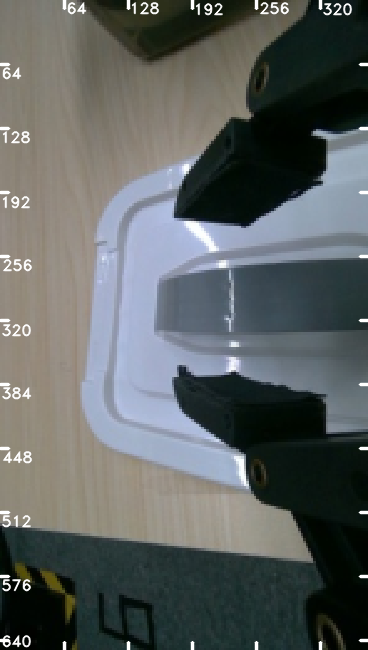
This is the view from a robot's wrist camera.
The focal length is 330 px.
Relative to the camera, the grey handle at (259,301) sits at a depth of 11 centimeters.
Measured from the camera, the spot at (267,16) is 19 centimeters away.
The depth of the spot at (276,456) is 6 centimeters.
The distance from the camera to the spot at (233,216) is 10 centimeters.
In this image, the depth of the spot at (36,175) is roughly 31 centimeters.
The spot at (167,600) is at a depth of 83 centimeters.
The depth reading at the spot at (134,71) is 25 centimeters.
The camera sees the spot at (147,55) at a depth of 23 centimeters.
